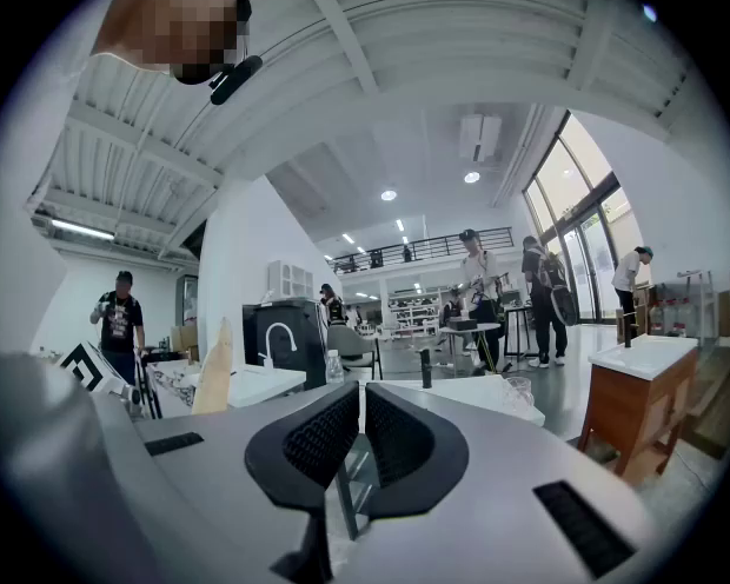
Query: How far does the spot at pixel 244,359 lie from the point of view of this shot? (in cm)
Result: 128 cm.
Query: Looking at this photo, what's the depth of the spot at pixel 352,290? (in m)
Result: 6.62 m.
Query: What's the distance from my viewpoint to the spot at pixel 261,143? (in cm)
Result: 120 cm.
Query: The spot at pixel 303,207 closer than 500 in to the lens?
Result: Yes.
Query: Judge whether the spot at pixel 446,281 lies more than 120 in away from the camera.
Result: Yes.
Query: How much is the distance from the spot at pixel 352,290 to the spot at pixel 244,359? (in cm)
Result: 542 cm.
